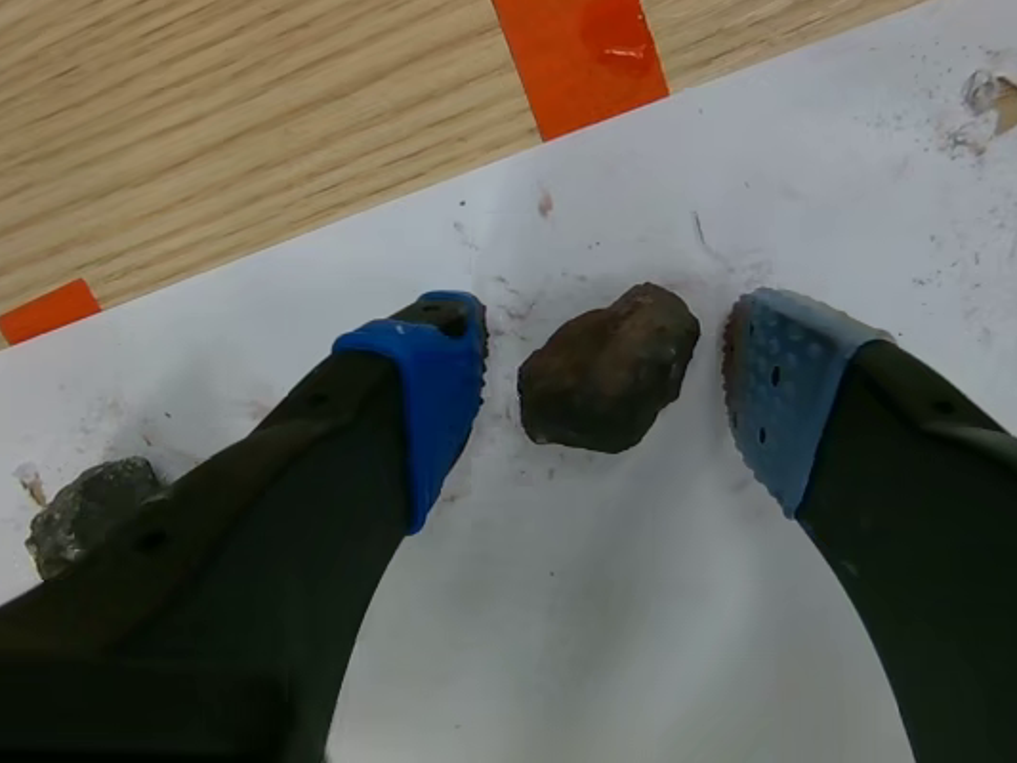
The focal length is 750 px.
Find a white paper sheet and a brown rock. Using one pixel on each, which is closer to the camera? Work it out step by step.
White paper sheet: pixel (628, 605), depth ≈ 13.2 cm
Brown rock: pixel (611, 367), depth ≈ 10.4 cm
Comparison: 10.4 < 13.2
Closer to the camera: brown rock
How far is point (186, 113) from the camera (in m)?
0.120
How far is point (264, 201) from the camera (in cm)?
12.2
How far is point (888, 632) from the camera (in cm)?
9.6
